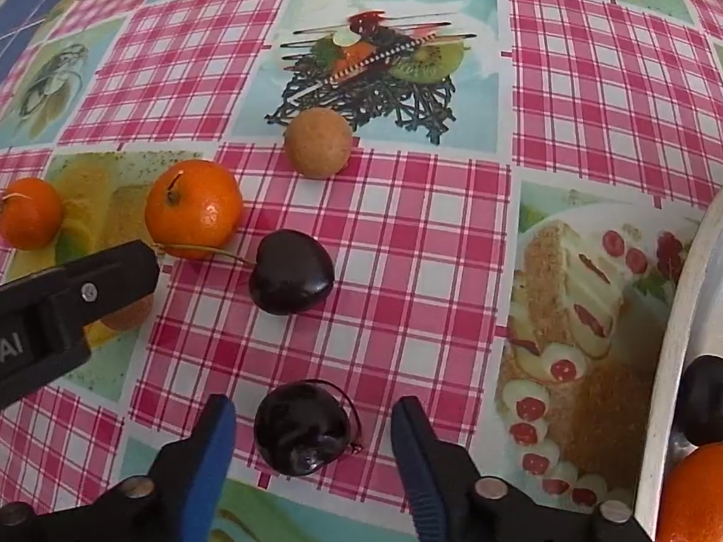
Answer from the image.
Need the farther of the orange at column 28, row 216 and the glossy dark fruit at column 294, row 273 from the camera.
Comparing how far the orange at column 28, row 216 and the glossy dark fruit at column 294, row 273 are from the camera, the farther is the orange.
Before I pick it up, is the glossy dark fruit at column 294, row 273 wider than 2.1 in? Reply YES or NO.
NO
